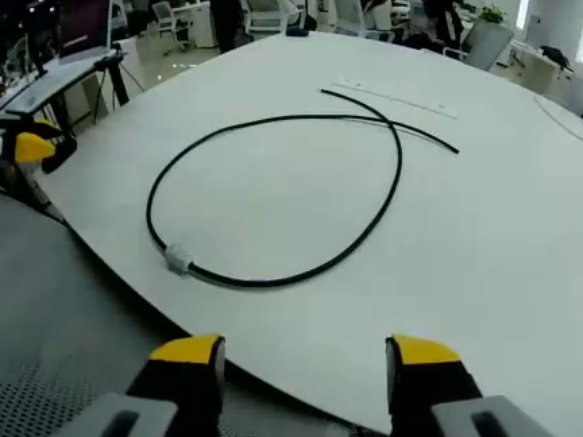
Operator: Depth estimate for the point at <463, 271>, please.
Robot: 26.4 cm
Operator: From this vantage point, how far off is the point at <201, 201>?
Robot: 36.0 cm
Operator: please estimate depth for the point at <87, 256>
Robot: 30.6 cm
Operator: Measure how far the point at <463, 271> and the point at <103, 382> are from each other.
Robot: 38.7 cm
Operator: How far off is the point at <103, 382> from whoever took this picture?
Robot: 19.6 cm
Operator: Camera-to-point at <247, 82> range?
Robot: 66.1 cm
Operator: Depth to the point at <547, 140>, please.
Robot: 46.5 cm
